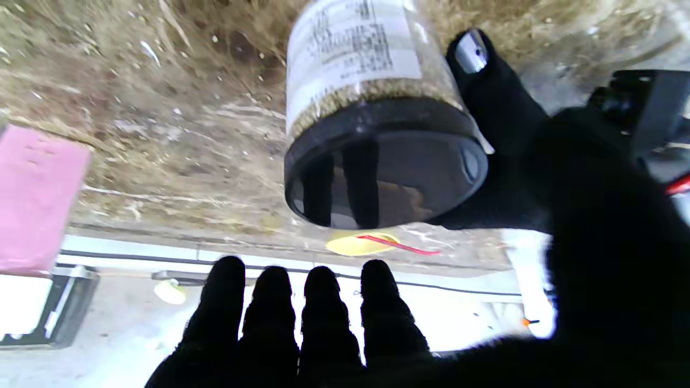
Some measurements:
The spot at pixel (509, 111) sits 13.1 cm from the camera.
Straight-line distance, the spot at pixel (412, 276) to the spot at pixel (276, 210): 48.5 cm.
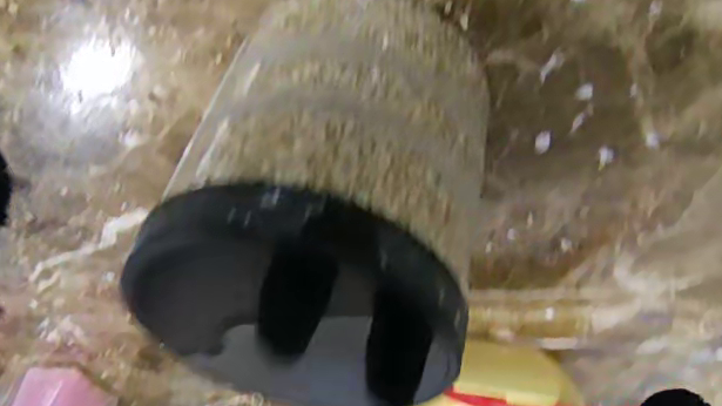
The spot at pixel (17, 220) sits 30.1 cm from the camera.
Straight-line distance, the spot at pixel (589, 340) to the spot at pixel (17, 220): 27.9 cm.
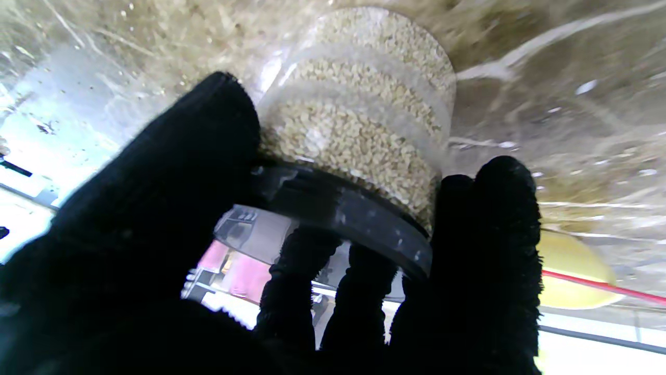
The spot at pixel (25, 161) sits 53.0 cm from the camera.
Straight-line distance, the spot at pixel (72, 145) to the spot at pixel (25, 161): 29.9 cm.
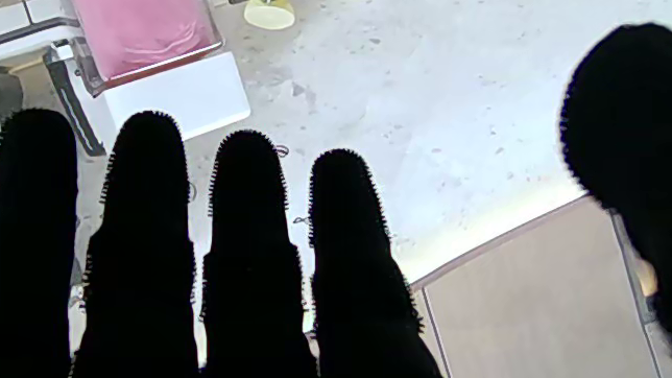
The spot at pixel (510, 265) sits 58.1 cm from the camera.
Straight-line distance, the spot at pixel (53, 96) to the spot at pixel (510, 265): 45.2 cm.
